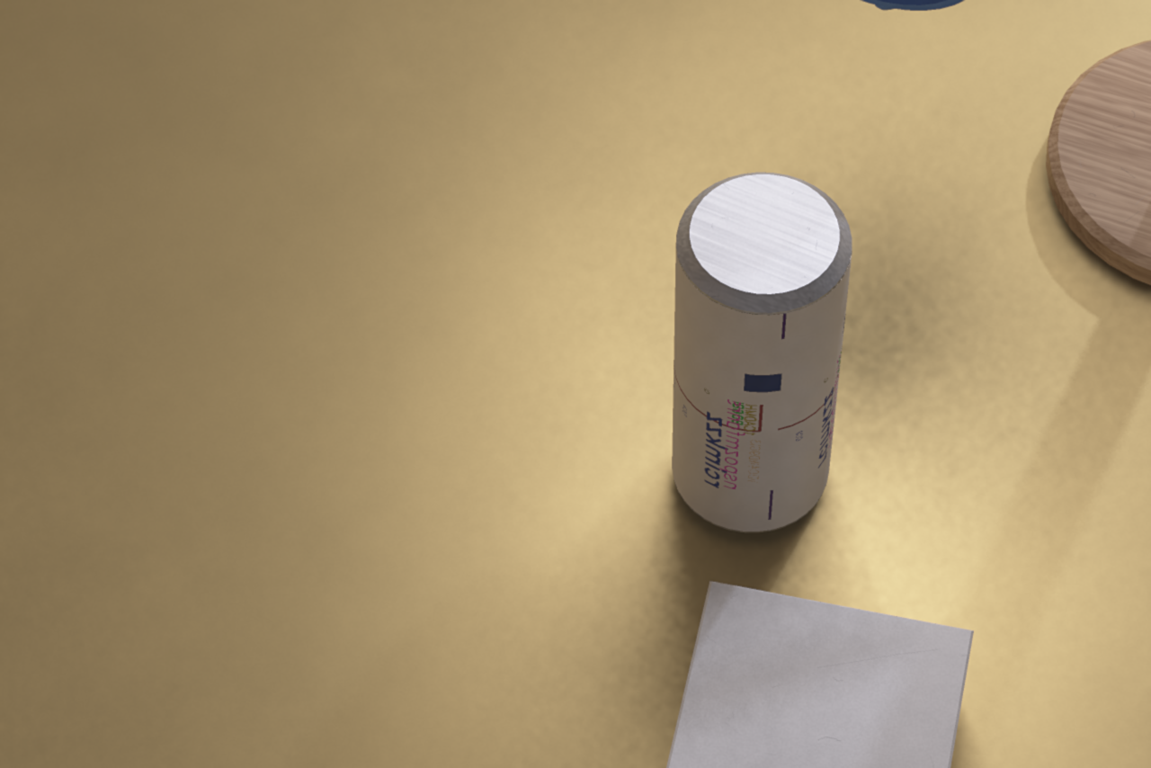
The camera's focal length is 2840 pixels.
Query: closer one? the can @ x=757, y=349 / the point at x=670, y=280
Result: Going with the can @ x=757, y=349.
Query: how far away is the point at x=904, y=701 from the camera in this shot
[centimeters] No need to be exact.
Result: 86 cm from the camera.
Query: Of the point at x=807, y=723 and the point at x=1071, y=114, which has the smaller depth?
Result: the point at x=807, y=723
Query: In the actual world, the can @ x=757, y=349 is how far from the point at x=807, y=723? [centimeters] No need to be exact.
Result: 11 cm
